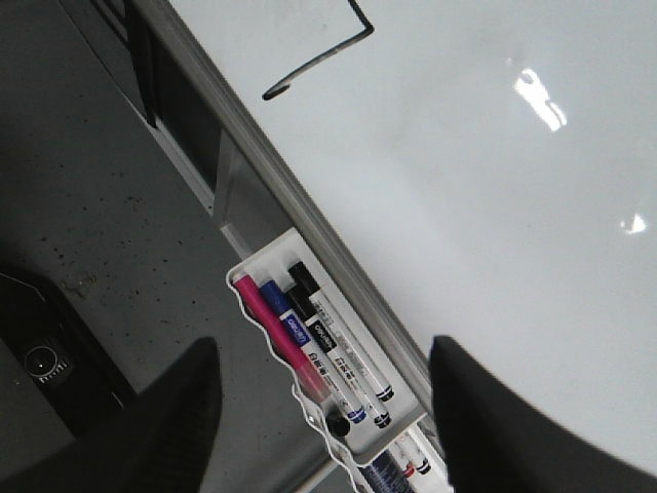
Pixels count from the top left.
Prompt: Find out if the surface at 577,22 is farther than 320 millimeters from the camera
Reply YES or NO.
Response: NO

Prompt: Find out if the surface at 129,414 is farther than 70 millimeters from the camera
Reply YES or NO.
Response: YES

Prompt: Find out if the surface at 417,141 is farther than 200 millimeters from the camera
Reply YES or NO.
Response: YES

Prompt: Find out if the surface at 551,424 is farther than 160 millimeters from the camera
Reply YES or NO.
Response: NO

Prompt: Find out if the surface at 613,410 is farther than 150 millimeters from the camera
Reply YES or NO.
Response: YES

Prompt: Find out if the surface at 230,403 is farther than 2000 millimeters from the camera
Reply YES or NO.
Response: NO

